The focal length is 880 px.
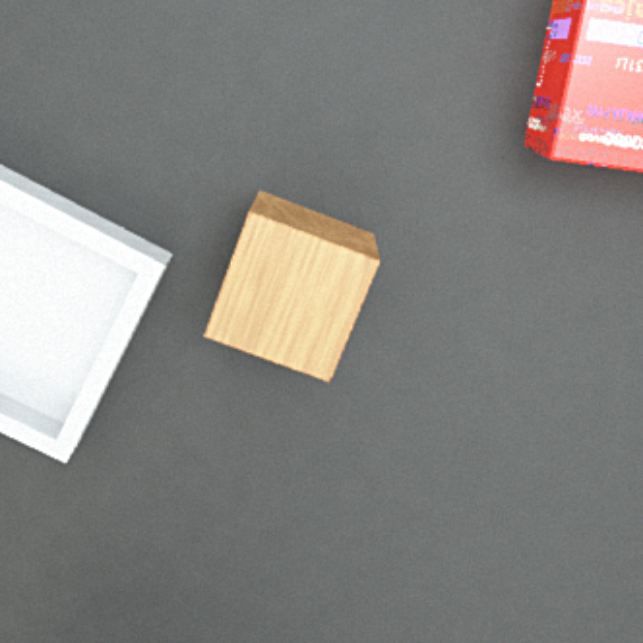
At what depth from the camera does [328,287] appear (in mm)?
262

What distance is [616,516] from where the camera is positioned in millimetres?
330

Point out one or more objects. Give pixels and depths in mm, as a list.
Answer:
- cube [293, 287]: 263 mm

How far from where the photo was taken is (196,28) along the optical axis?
0.280 meters

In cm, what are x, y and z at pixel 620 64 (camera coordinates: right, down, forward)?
(8.3, -7.1, 24.6)

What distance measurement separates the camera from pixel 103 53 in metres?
0.283

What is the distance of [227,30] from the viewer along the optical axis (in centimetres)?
28.1

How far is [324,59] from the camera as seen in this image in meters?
0.283

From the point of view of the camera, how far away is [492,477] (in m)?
0.326

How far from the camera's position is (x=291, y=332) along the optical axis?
267 millimetres

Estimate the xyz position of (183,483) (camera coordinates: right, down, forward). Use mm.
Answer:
(-52, 60, 328)

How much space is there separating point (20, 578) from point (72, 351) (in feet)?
0.323
